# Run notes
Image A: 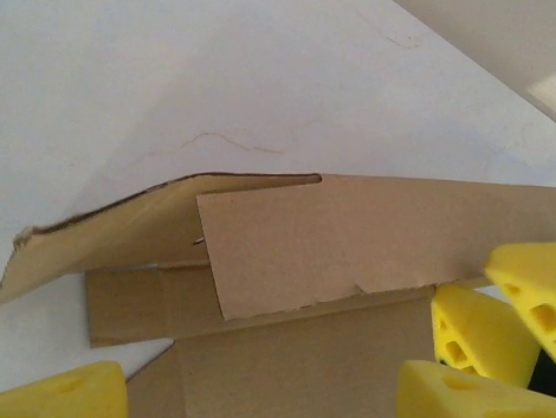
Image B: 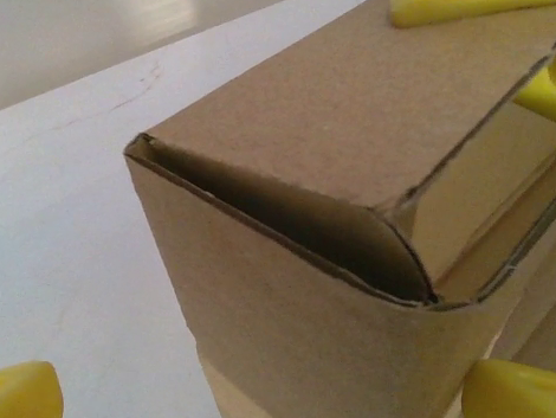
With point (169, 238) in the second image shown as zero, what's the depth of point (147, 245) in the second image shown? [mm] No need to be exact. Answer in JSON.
{"value_mm": 181}
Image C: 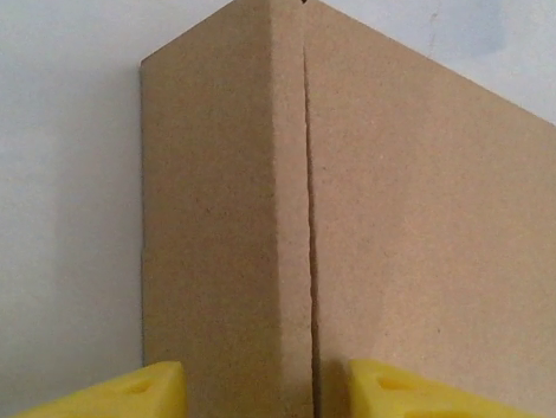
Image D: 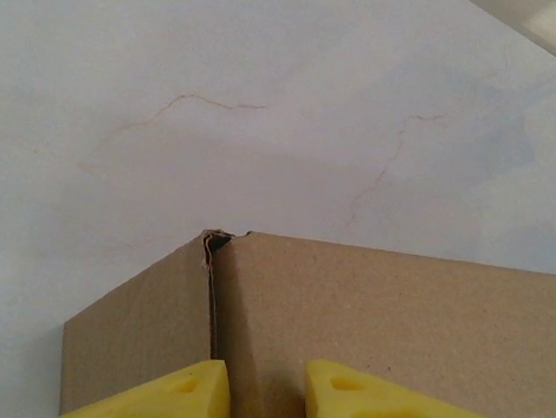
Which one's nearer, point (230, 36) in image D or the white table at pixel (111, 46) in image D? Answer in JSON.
{"value": "white table at pixel (111, 46) in image D"}
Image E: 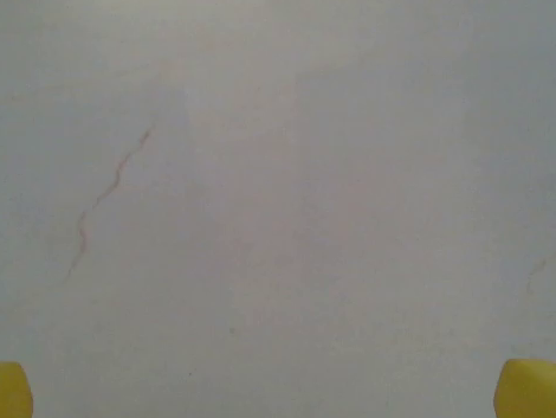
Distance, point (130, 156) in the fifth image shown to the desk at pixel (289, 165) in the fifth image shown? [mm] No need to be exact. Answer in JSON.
{"value_mm": 81}
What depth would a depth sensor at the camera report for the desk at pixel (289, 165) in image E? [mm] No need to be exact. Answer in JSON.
{"value_mm": 226}
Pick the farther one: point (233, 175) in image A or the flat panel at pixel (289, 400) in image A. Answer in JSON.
{"value": "flat panel at pixel (289, 400) in image A"}
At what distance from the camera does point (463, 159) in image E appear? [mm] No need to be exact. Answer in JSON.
{"value_mm": 223}
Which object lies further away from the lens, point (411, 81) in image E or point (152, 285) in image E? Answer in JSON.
{"value": "point (411, 81) in image E"}
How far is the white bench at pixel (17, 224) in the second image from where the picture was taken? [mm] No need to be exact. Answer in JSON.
{"value_mm": 286}
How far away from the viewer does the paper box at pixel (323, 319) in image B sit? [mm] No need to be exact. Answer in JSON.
{"value_mm": 66}
